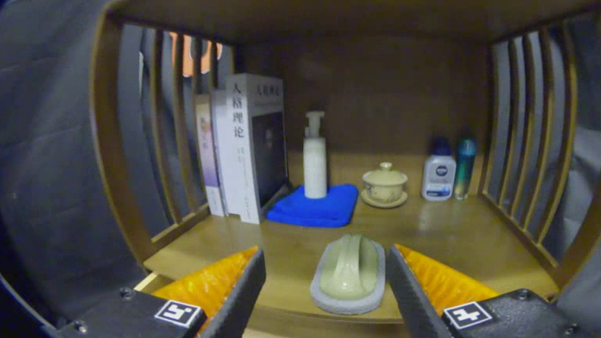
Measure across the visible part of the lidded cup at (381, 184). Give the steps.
Physical span ≈ 7.8 cm
Opposite edges: (363, 184), (406, 186)
Apparent span = √((406 - 363)² + (186 - 184)²) = 43 px
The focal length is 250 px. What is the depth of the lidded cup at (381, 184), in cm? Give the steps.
Depth = focal length · physical span / apparent span = 250 · 7.8 / 43 = 45.3 cm
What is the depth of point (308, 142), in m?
0.472
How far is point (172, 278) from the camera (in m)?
0.225
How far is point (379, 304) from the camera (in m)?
0.209
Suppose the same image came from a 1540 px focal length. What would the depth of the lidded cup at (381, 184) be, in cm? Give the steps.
Depth = focal length · physical span / apparent span = 1540 · 7.8 / 43 = 279.3 cm
